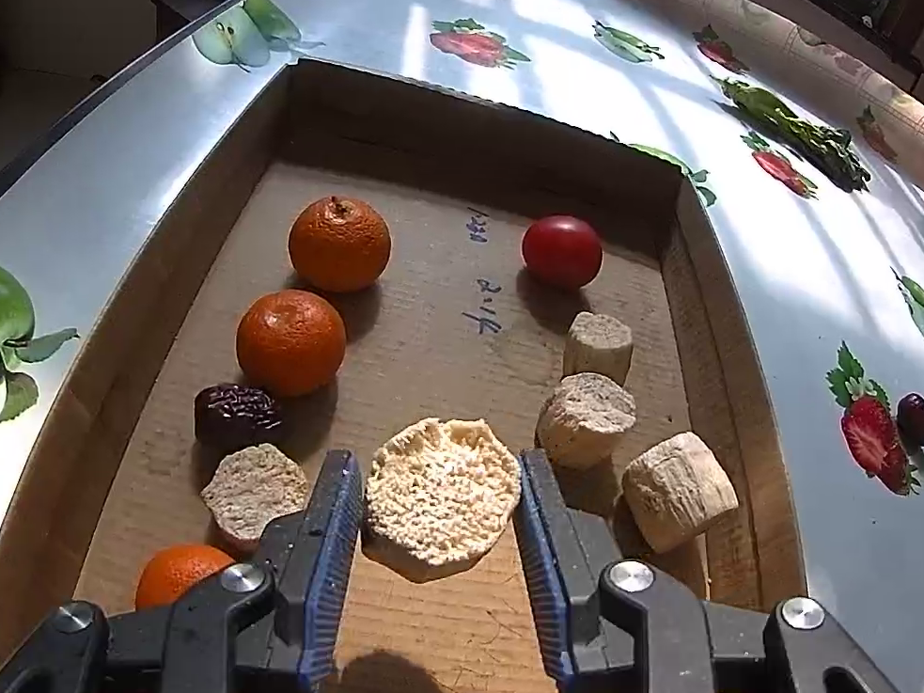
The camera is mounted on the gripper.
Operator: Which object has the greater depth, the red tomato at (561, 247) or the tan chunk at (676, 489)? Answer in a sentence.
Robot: Of the two, the red tomato at (561, 247) and the tan chunk at (676, 489), the farther is the red tomato.
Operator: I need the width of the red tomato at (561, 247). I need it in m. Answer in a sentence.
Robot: The span of the red tomato at (561, 247) from edge to edge is 0.033 m.
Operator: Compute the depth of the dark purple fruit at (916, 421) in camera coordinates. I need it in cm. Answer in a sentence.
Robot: The dark purple fruit at (916, 421) has a depth from the camera of 23.2 cm.
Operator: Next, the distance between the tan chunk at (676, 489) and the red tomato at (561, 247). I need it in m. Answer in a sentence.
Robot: Between the tan chunk at (676, 489) and the red tomato at (561, 247), the distance is 0.104 m.
